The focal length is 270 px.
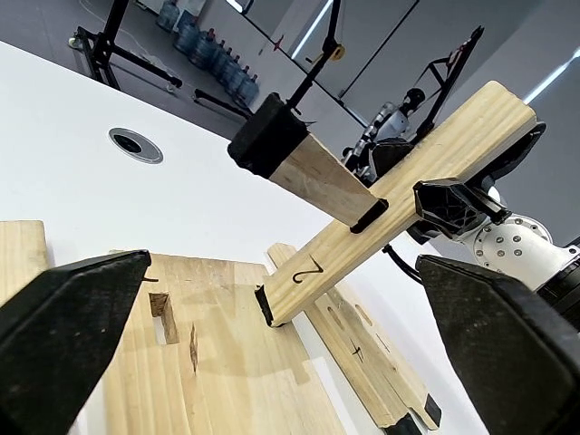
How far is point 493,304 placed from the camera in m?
0.062

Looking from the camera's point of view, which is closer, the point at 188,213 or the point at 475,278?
the point at 475,278

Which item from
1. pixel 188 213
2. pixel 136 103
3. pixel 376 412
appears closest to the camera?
pixel 376 412

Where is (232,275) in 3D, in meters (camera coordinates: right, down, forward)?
(-0.048, 0.032, 0.229)

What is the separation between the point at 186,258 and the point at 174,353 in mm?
74

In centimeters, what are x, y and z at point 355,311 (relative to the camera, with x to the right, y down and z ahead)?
(8.1, 9.1, 33.8)

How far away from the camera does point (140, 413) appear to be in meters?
0.128

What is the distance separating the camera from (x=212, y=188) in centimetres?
36.4

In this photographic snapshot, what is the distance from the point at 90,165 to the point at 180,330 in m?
0.189

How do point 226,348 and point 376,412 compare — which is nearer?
point 226,348

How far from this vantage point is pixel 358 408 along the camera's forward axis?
0.245 m

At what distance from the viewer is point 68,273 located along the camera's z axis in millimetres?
64

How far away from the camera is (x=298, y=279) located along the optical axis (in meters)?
0.225

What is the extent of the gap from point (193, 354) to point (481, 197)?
0.228 metres

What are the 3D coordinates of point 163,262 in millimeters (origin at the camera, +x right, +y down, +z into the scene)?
(-89, 18, 194)

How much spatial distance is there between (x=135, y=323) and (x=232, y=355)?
0.062m

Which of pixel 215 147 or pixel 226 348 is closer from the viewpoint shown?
pixel 226 348

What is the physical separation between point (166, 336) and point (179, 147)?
29.6 centimetres

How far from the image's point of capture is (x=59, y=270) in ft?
0.213

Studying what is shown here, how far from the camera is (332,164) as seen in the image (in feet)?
0.507

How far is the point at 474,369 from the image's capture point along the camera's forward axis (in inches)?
2.67

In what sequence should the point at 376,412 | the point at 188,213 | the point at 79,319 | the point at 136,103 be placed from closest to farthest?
1. the point at 79,319
2. the point at 376,412
3. the point at 188,213
4. the point at 136,103

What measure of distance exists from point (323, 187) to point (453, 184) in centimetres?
8.2
